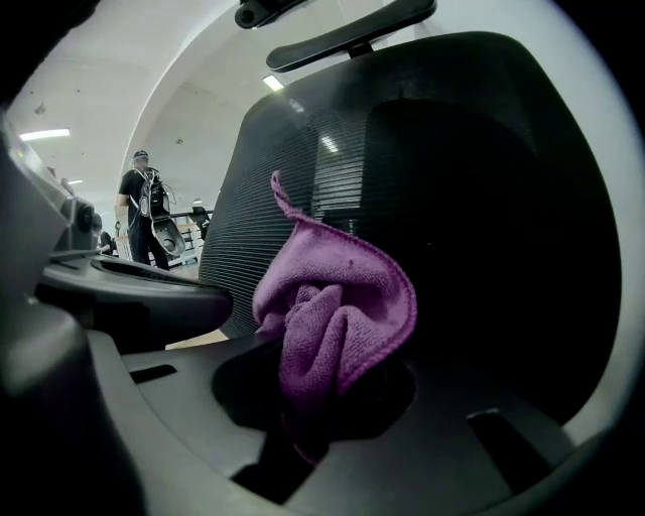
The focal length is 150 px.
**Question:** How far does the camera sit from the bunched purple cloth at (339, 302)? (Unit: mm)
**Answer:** 78 millimeters.

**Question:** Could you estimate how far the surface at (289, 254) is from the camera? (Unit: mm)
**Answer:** 99 millimeters.

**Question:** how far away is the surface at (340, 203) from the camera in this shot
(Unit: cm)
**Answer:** 11.9 centimeters.

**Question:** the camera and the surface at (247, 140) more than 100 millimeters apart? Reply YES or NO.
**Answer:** YES.

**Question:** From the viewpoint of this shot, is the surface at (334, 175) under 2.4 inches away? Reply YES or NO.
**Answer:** NO.

